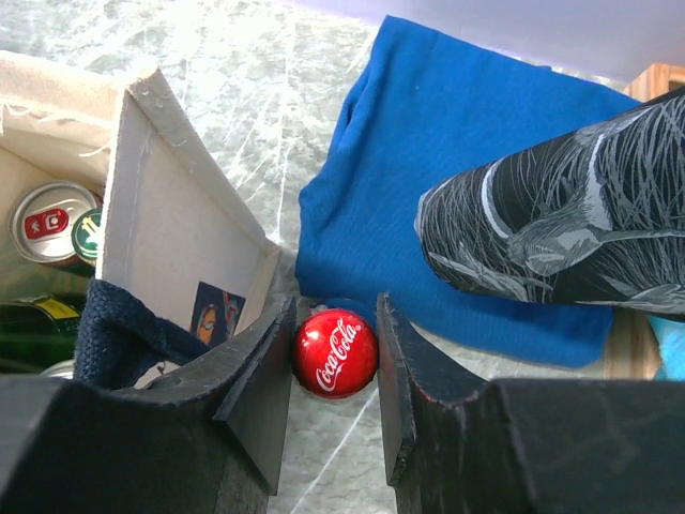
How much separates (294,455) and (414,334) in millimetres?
288

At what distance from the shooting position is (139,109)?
0.434 ft

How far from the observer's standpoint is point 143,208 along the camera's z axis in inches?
5.67

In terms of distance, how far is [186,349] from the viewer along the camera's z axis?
0.150 meters

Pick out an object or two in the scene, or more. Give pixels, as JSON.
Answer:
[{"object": "folded blue cloth", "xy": [460, 162]}]

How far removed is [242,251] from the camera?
296 mm

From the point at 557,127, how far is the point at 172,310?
361 mm

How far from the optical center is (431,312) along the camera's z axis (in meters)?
0.345

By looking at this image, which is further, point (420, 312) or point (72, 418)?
point (420, 312)

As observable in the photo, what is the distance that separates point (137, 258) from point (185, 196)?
0.153 feet

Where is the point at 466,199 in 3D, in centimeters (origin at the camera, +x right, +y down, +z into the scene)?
(5.6, -2.7, 20.4)

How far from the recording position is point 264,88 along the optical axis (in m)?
0.423

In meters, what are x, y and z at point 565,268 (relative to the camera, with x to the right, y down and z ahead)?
(0.107, 0.007, 0.207)

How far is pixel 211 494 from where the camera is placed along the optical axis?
2.83 inches

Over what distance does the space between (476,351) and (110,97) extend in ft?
1.084

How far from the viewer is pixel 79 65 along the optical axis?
1.386 ft

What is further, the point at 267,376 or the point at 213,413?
the point at 267,376

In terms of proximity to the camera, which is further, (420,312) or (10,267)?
(420,312)
